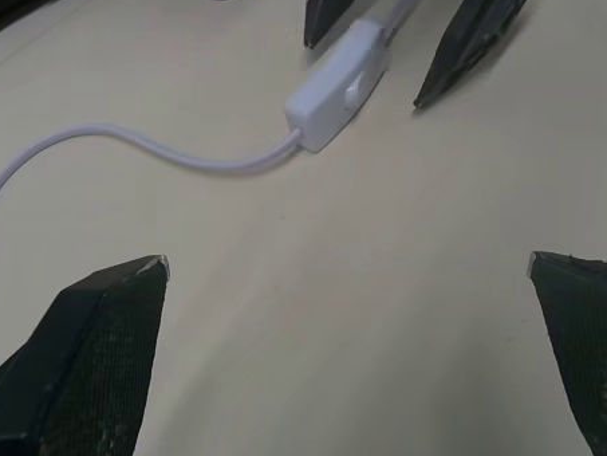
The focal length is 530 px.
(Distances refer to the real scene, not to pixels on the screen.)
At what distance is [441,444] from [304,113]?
0.124 metres

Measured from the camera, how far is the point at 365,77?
0.216m

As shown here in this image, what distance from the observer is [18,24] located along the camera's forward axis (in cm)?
32.3

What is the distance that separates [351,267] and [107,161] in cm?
12.3

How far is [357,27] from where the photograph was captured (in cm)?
21.6

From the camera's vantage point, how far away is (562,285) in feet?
0.299

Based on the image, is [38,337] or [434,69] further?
[434,69]

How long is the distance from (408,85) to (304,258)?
0.312 ft

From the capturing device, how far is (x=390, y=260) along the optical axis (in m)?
0.181

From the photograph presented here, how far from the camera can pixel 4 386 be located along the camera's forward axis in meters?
0.062

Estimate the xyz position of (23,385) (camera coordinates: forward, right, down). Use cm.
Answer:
(6.2, -3.3, 1.9)

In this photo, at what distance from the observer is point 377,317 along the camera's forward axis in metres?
0.170

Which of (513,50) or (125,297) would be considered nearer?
(125,297)

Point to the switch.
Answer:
[339,81]

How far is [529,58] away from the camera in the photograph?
0.737 ft

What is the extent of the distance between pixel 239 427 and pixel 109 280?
0.091 metres

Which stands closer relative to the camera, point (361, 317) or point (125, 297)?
point (125, 297)

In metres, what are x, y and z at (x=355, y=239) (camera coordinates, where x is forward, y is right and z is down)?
(0.189, 0.019, 0.004)
